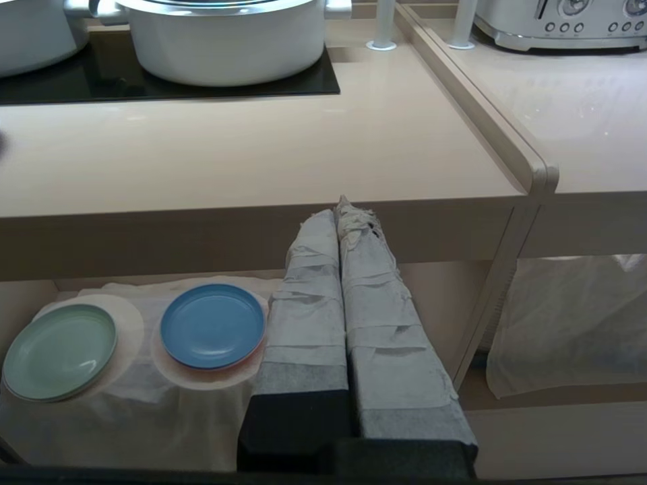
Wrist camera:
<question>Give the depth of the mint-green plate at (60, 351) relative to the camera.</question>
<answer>752 millimetres</answer>
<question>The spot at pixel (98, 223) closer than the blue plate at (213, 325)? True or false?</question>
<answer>true</answer>
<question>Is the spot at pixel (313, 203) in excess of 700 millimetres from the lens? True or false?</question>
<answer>false</answer>
